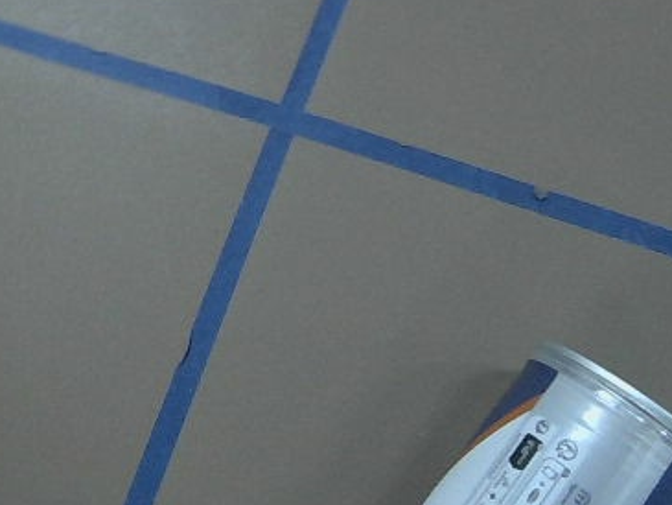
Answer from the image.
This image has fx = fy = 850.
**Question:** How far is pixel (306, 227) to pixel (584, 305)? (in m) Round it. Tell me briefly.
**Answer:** Approximately 0.11m.

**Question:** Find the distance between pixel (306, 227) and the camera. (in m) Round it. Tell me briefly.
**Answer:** About 0.32m from the camera.

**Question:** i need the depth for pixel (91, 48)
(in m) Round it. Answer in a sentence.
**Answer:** Pixel (91, 48) sits about 0.35m away.

